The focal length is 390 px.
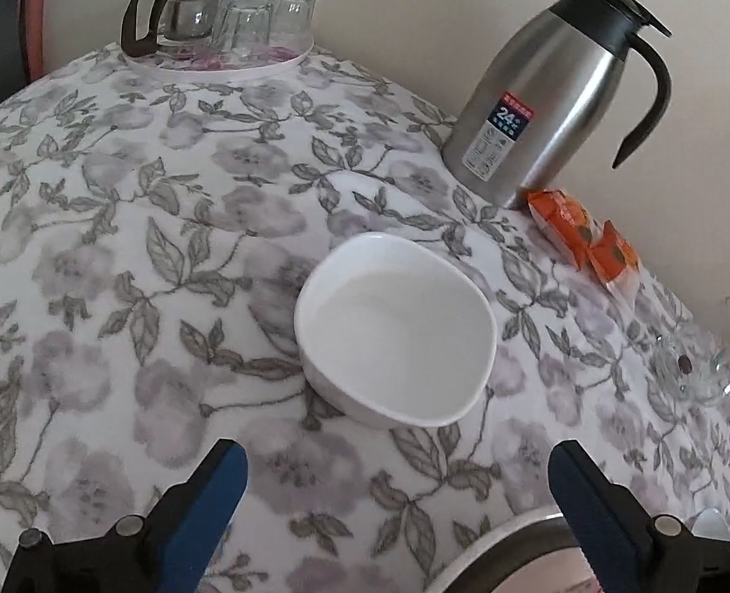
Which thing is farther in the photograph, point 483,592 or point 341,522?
point 341,522

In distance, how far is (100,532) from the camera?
0.152 m

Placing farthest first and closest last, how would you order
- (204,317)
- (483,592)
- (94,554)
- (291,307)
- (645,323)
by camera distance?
(645,323), (291,307), (204,317), (483,592), (94,554)

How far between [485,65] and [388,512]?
1.711 ft

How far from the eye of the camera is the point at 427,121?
0.461 metres

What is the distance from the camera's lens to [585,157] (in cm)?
44.7

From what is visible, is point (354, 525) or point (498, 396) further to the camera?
point (498, 396)

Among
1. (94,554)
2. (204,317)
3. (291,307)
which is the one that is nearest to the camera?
(94,554)

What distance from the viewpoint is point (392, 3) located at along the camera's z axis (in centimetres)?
43.7

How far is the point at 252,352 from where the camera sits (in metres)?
0.239

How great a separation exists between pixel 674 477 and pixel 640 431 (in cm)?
7.6

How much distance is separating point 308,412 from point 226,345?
2.66 inches

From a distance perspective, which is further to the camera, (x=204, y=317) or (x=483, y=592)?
(x=204, y=317)

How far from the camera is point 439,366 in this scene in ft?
0.804

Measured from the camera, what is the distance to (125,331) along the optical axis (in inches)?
8.63

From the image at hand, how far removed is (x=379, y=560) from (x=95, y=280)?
0.260 metres

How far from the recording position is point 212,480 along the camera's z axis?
0.086 m

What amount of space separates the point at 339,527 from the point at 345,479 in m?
0.029

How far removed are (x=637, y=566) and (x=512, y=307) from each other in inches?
11.31

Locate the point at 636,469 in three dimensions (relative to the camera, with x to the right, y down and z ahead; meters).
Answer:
(0.249, 0.155, 0.271)

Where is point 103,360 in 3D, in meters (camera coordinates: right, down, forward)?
(-0.165, 0.035, 0.205)

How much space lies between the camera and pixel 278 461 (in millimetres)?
207

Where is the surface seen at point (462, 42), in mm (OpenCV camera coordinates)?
(122, -346, 437)
